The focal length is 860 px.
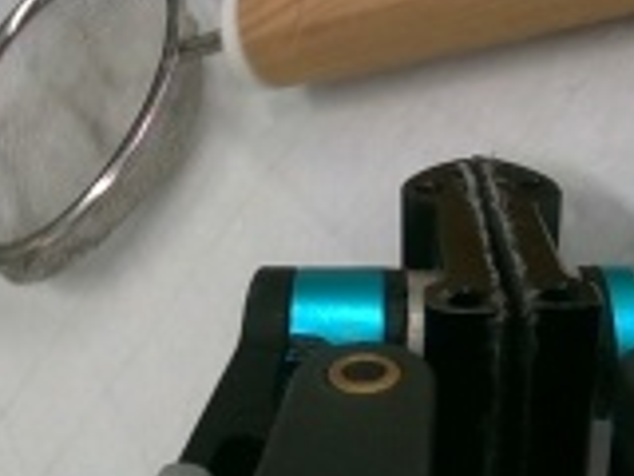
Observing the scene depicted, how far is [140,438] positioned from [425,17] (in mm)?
81

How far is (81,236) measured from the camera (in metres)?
0.161

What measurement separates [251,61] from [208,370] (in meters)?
0.049

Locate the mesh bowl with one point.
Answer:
[65,105]

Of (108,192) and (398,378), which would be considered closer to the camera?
(398,378)

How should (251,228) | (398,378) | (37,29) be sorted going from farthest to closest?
(37,29) → (251,228) → (398,378)

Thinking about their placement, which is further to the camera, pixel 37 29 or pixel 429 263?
pixel 37 29

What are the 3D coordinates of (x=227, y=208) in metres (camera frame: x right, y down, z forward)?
(-0.015, -0.005, 0.148)

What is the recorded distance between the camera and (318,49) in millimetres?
125

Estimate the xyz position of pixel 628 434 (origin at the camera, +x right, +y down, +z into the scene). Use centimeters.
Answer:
(2.3, 1.5, 6.4)

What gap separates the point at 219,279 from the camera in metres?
0.144

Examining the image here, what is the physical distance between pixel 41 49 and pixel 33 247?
65 mm

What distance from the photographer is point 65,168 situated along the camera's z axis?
7.30 inches

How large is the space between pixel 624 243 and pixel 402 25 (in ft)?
0.137

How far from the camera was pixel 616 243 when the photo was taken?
0.331 feet

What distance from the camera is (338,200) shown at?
132 mm

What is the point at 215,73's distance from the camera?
16.2 cm

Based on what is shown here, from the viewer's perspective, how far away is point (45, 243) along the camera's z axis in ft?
0.526
